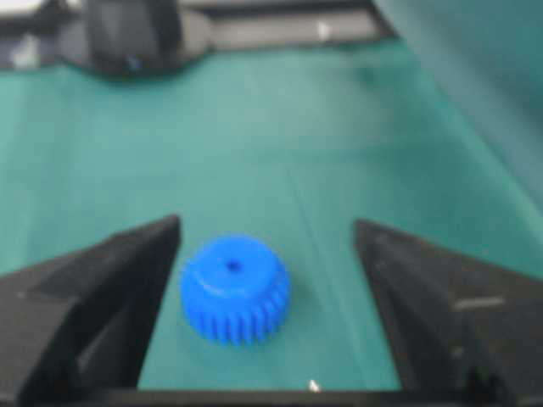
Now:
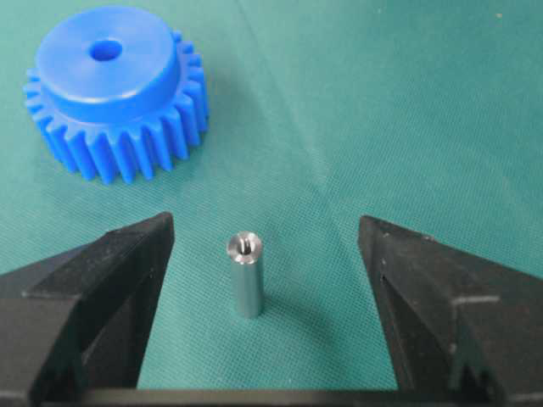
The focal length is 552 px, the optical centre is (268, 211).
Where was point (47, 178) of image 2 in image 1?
[186, 339]
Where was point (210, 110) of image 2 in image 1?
[290, 303]
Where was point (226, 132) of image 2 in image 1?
[299, 319]
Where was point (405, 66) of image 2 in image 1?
hidden
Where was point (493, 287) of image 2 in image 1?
on the gripper
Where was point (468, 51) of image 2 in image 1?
hidden
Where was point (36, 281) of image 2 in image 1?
on the gripper
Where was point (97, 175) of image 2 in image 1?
[218, 340]
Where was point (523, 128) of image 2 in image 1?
hidden
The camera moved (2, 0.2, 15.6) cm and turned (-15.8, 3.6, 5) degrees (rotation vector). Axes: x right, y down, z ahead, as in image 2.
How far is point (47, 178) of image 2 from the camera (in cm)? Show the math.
Match in image 1: (186, 339)
Lens distortion: small
Without the rotation = (186, 339) rotated by (15.8, -3.6, -5) degrees = (157, 193)
Shift in x = 157 - 47 = 110 px
Pixels from centre = 157 - 268 = -111 px
Depth = (focal length × move right - pixels from centre × move ahead) / shift = (552 × 2 - (-111) × 15.6) / 110 = (1104 - (-1731.6)) / 110 = 2835.6 / 110 = 25.8 cm
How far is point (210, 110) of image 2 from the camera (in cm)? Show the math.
Match in image 1: (290, 303)
Lens distortion: small
Without the rotation = (290, 303) rotated by (15.8, -3.6, -5) degrees = (256, 149)
Shift in x = 256 - 210 = 46 px
Pixels from centre = 256 - 268 = -12 px
Depth = (focal length × move right - pixels from centre × move ahead) / shift = (552 × 2 - (-12) × 15.6) / 46 = (1104 - (-187.2)) / 46 = 1291.2 / 46 = 28.1 cm
